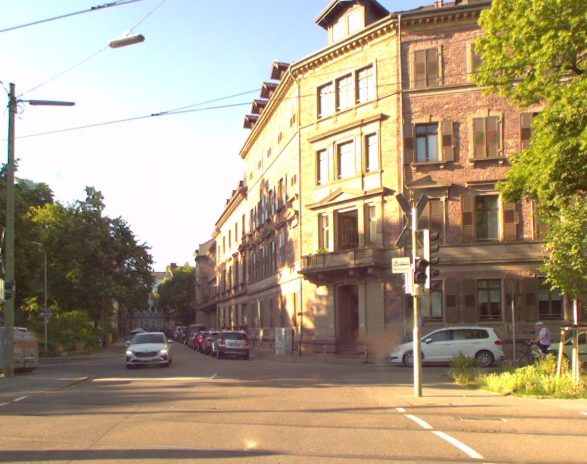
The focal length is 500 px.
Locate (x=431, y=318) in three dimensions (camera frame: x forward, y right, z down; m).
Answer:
(24.71, 6.68, 4.16)

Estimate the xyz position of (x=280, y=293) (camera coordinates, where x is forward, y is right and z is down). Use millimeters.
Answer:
(33361, -896, 4031)

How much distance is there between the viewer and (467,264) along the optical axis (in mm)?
24777

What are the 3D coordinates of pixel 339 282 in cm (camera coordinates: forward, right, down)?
(2743, 245, 272)

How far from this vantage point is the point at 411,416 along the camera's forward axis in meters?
8.16

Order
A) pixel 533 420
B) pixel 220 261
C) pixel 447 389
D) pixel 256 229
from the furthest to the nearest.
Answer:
pixel 220 261 → pixel 256 229 → pixel 447 389 → pixel 533 420

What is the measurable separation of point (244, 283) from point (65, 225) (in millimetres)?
15572

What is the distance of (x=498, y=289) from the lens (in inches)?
968

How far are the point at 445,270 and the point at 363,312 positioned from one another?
4.51 meters

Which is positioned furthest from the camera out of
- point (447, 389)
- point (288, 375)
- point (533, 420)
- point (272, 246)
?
point (272, 246)

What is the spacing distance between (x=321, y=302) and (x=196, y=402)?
60.0ft

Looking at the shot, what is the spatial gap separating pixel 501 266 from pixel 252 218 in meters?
22.8

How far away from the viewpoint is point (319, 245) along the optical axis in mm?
28892

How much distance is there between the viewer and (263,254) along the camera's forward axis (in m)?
38.1

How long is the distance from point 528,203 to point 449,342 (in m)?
6.00

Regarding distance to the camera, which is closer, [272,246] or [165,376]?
[165,376]

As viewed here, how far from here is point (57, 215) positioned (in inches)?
1710

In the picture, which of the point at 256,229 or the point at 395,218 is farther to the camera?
the point at 256,229

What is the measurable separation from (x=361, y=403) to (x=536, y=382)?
458cm

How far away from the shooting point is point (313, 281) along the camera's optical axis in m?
28.1

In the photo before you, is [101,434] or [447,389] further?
[447,389]

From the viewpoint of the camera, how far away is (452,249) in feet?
82.4

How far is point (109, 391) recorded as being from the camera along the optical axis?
38.9 feet
